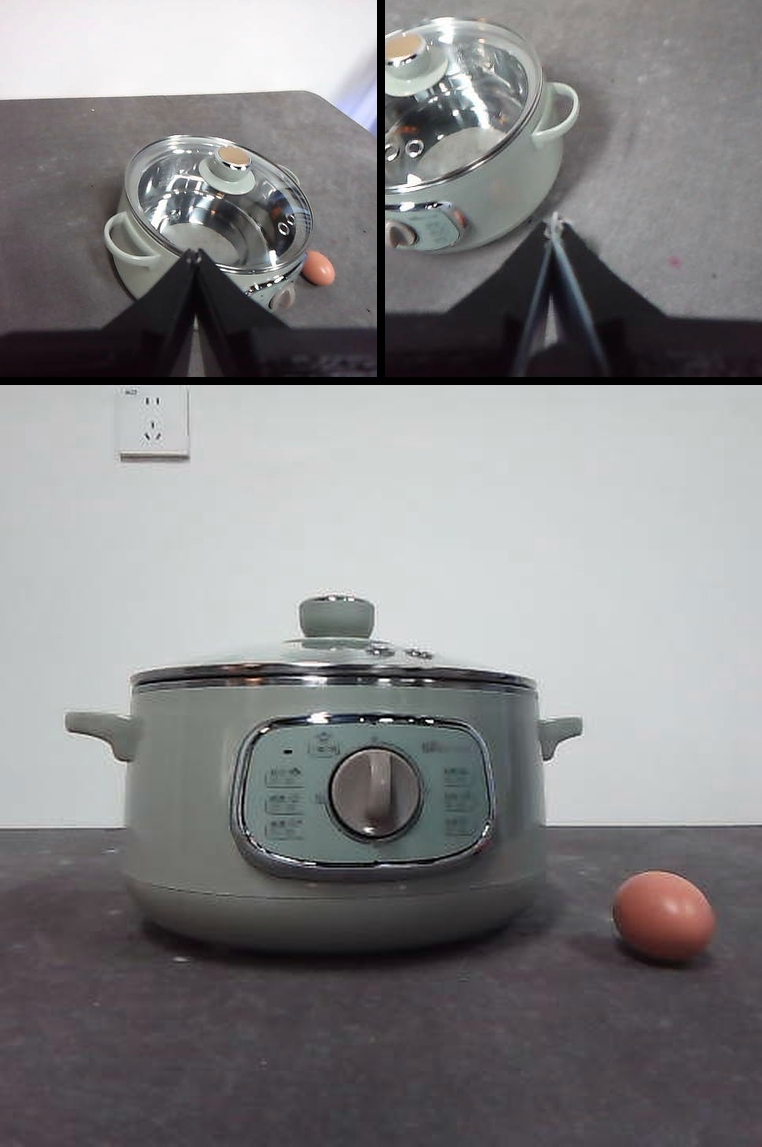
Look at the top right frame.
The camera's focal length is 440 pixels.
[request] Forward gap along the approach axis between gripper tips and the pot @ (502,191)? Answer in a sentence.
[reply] In the gripper's forward direction, the gap from the tips to the pot @ (502,191) measures 24.8 centimetres.
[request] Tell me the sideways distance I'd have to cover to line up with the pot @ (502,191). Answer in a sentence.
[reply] To be in line with the pot @ (502,191), the fingertips should slide 5.0 centimetres to the left.
